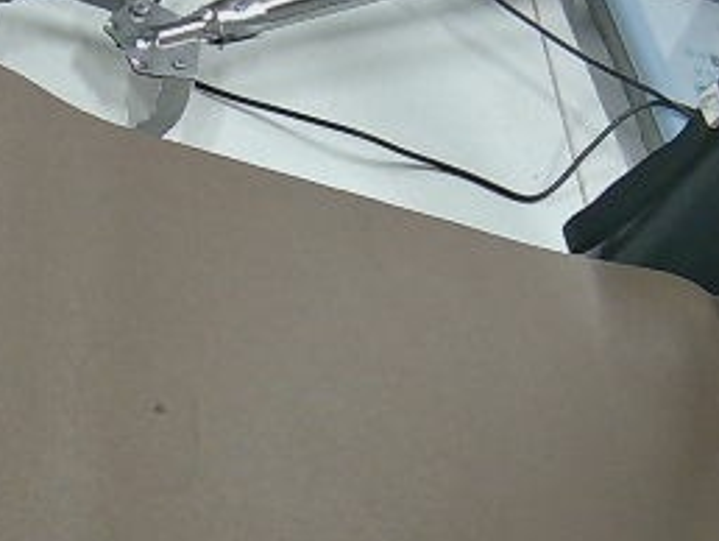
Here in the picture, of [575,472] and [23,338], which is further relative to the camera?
[575,472]

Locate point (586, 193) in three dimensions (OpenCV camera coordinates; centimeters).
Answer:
(12.7, -4.3, 74.9)

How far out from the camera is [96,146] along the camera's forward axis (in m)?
0.438

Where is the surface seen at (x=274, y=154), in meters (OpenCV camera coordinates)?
(-0.043, -0.057, 0.649)

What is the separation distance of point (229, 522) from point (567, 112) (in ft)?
1.587

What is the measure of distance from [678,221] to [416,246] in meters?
0.130

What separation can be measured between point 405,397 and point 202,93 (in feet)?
0.898

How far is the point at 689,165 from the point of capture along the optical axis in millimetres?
544

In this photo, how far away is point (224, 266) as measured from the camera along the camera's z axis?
43.1 centimetres

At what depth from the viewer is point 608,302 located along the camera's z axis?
1.681 ft

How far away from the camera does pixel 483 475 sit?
1.395 feet

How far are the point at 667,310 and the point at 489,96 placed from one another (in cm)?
27.2

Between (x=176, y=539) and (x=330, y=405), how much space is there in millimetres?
78

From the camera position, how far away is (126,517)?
0.353 m

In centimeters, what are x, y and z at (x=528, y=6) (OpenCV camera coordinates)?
(10.6, -16.6, 84.7)

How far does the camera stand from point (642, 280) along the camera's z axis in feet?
1.740

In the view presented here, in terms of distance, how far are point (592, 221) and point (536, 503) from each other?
0.185m

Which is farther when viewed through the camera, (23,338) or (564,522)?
(564,522)

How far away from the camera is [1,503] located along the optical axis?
1.109 ft

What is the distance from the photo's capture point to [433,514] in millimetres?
405
